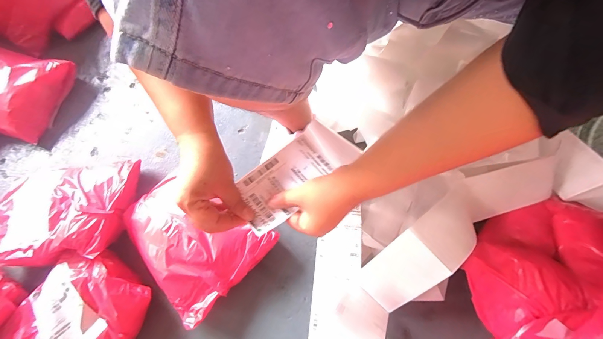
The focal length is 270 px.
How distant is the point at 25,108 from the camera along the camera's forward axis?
1.709 feet

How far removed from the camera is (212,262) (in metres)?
0.409

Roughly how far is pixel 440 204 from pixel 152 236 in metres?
0.437

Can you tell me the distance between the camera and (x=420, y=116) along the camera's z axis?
24.5 cm

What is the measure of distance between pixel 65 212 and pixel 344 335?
18.28 inches

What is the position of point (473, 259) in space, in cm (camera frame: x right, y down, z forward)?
(23.4, 12.2, 37.0)

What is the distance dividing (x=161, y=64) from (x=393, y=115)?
0.416 meters

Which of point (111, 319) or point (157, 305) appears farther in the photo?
point (157, 305)

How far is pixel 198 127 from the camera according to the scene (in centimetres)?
28.6

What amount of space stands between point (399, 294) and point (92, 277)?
45.1 cm

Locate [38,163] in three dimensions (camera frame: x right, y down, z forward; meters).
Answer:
(-0.514, -0.012, 0.531)

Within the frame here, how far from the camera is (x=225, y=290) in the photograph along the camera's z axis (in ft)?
1.359

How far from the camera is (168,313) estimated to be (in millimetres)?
434

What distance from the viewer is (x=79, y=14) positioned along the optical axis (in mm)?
617

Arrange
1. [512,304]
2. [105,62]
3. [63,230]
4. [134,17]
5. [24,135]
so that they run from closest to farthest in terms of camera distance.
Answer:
[134,17] → [512,304] → [63,230] → [24,135] → [105,62]

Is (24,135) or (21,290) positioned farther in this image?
(24,135)

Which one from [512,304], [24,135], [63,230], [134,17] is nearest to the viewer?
[134,17]

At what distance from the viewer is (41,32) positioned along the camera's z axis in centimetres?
58.4

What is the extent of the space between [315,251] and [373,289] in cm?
10.9

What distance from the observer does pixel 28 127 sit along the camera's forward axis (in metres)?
0.525

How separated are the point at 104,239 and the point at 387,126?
493mm

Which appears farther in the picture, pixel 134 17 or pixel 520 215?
pixel 520 215

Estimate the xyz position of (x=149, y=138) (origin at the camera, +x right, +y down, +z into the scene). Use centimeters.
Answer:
(-30.5, -6.3, 54.5)
